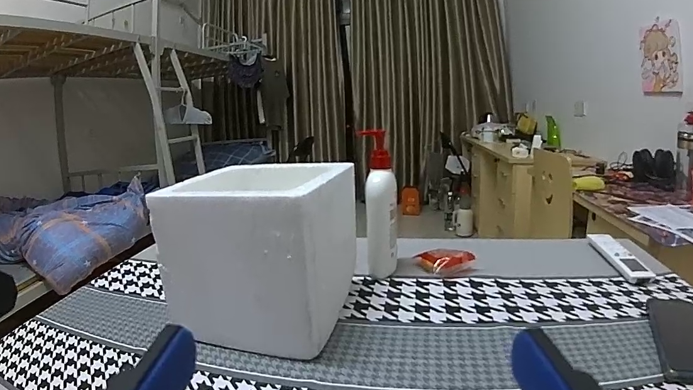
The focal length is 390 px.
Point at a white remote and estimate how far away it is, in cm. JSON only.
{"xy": [620, 267], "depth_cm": 46.3}
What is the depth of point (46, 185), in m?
2.04
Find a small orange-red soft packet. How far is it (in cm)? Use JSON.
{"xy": [444, 260], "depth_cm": 52.1}
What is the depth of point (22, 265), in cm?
121.0
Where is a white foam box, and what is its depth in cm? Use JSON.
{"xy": [258, 256], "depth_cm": 32.4}
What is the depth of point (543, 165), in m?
1.25
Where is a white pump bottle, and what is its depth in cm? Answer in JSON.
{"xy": [381, 224], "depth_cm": 50.4}
